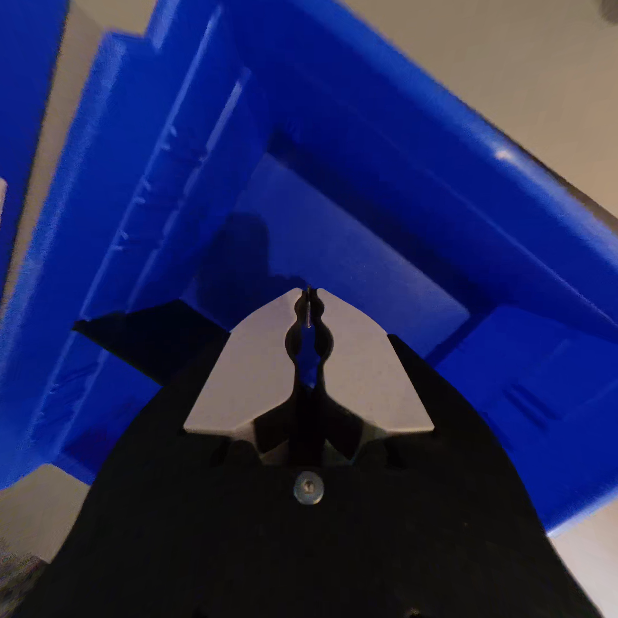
<question>When you look at this photo, can you tell me which of the two, point (11, 380) or point (42, 76), is positioned farther away from the camera that took it?</question>
<answer>Point (42, 76).</answer>
<question>Find the real distance, not the image one, between point (505, 86) and point (134, 217). Report lengths in cm.</question>
<answer>20.4 cm.</answer>
<question>Please report the distance between the lens and point (386, 148). Report lengths in cm.</question>
<answer>9.7 cm.</answer>
<question>dist point (11, 380) to point (228, 330), in cm?</question>
<answer>11.0 cm.</answer>
<question>Which sits further from the lens, point (134, 217) or point (505, 86)?</question>
<answer>Point (505, 86).</answer>
